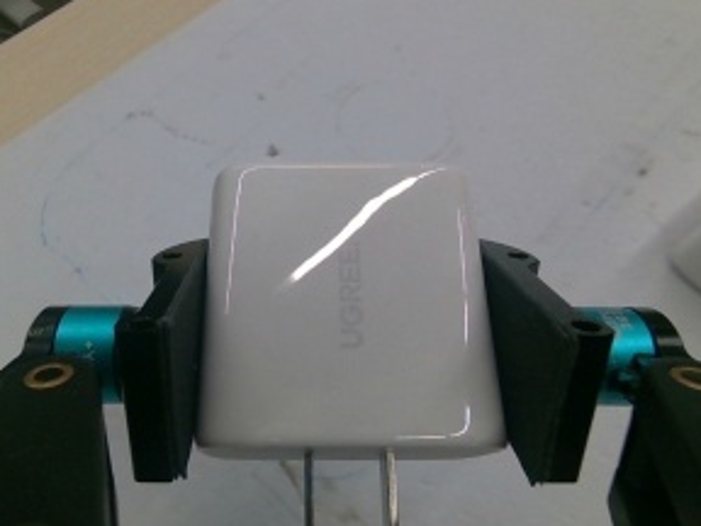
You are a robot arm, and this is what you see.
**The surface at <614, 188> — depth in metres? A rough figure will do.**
0.22m

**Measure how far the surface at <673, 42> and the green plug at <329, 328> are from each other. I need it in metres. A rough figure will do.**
Green plug not found

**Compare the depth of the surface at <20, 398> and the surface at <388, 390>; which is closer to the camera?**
The surface at <20, 398>

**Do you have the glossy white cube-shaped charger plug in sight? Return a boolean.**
True

